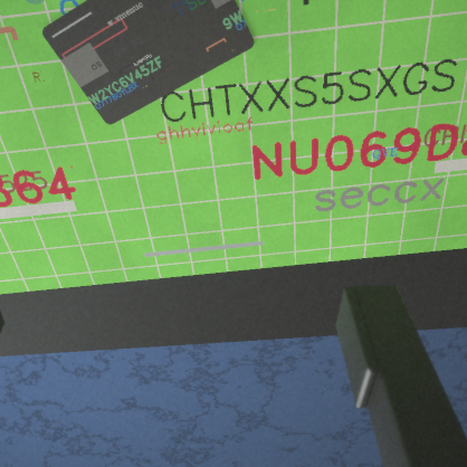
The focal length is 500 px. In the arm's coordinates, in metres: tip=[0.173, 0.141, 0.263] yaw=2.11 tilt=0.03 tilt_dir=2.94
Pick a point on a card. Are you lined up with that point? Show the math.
Card: pixel (151, 30)
Spot straight below the gripper: (190, 66)
Gap right in the image ~ -0.019 m
Gap up in the image ~ 0.016 m
Image right, in the arm's axes = (cos(yaw), sin(yaw)) = (cos(2.11), sin(2.11)) = (-0.513, 0.858)
Image up, in the arm's axes = (-sin(yaw), cos(yaw)) = (-0.858, -0.513)
Move = gap right * image right + gap up * image up = -0.019 * (-0.513, 0.858) + 0.016 * (-0.858, -0.513) = (-0.004, -0.025) m
Target = tip + move = (0.173, 0.141) + (-0.004, -0.025) = (0.169, 0.116) m
Length of the move = sqrt((-0.004)**2 + (-0.025)**2) = 0.025 m
Lined up (within 0.02 m)? 0.025 >= 0.02, so no
